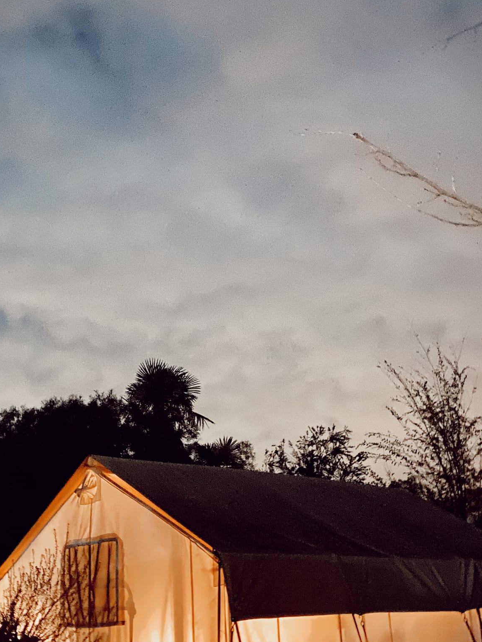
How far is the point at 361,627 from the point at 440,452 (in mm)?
8840

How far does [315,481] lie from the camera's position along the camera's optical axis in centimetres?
1204

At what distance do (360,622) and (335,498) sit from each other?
2.38 meters

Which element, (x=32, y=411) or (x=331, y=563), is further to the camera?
(x=32, y=411)

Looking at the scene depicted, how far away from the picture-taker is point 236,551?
25.8 feet

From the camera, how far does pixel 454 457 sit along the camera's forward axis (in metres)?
17.6

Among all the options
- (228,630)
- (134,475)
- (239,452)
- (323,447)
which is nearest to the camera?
(228,630)

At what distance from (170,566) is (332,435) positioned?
1972 cm

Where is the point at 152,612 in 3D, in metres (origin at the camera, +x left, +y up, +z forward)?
(1.00, -3.29, 8.79)

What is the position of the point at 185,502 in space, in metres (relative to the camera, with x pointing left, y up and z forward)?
(0.65, -2.12, 9.11)

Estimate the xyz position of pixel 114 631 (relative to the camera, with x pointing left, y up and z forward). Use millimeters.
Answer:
(1489, -3642, 9116)

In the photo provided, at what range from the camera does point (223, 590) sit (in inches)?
314

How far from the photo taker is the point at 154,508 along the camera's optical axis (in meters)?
8.76

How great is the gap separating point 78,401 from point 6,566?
522 inches

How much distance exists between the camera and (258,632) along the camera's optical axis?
8.66 meters

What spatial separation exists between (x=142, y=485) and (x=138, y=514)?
0.37 meters

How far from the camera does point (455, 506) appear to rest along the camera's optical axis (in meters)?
17.3

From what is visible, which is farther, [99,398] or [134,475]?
[99,398]

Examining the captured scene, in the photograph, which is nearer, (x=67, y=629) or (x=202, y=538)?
(x=202, y=538)

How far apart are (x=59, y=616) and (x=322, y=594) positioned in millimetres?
2876

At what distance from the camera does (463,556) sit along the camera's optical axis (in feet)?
35.1

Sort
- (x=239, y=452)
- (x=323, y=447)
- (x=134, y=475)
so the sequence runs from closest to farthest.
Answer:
(x=134, y=475) < (x=239, y=452) < (x=323, y=447)

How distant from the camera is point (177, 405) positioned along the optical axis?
72.5ft
